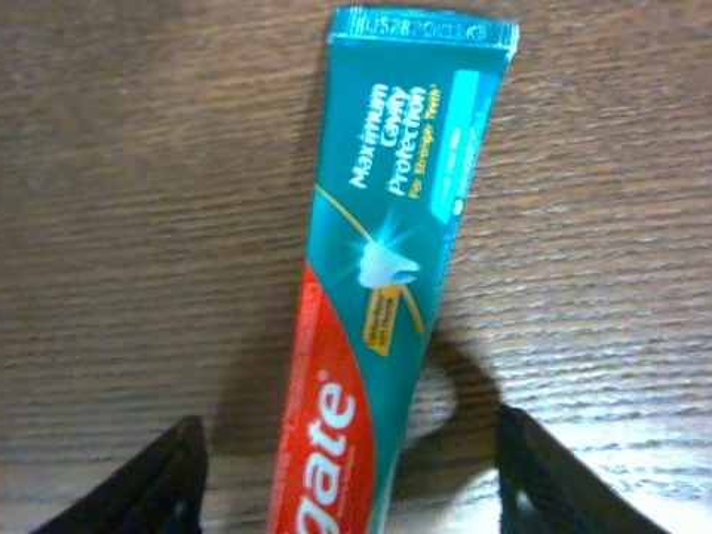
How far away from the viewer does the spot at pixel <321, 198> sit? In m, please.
That's 0.091 m.
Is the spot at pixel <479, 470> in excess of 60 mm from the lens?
yep
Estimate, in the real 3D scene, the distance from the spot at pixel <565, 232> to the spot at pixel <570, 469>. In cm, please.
I'd say 4.5 cm.
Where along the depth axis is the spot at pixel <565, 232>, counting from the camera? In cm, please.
Roughly 9.8 cm from the viewpoint.
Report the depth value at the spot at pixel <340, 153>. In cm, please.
9.0 cm from the camera.
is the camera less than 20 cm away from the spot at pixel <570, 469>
yep
